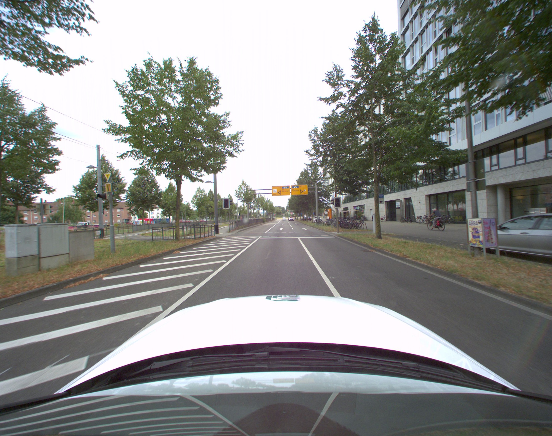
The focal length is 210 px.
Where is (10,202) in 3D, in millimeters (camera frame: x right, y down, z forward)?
(-28388, -1439, 21797)

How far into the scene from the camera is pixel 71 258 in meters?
6.84

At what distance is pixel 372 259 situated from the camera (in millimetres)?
7255

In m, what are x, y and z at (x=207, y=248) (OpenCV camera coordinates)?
(-3.60, 1.57, 10.24)

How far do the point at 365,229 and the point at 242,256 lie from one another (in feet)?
54.5

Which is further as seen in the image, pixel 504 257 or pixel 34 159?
pixel 34 159

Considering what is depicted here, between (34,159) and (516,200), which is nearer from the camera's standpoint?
(34,159)

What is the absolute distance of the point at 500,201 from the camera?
60.5 feet

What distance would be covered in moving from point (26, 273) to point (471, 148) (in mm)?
13558

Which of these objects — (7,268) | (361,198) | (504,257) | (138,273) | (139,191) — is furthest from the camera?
(361,198)

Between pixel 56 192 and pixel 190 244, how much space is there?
85.8 feet

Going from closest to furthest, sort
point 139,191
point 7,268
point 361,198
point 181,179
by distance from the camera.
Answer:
point 7,268, point 181,179, point 139,191, point 361,198

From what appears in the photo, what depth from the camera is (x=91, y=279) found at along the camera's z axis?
5.27m

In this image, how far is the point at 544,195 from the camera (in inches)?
718

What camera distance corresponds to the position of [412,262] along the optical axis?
21.4 feet

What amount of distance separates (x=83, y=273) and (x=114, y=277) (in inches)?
29.8

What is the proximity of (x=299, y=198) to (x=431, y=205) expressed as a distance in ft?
86.5

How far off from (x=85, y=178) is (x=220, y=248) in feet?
117

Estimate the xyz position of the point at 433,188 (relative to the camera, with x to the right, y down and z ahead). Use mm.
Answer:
(19023, -3449, 25527)

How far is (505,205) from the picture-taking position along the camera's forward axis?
1844 cm

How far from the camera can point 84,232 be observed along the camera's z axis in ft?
23.8

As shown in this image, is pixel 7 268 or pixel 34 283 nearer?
pixel 34 283

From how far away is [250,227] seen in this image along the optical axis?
29.7 metres
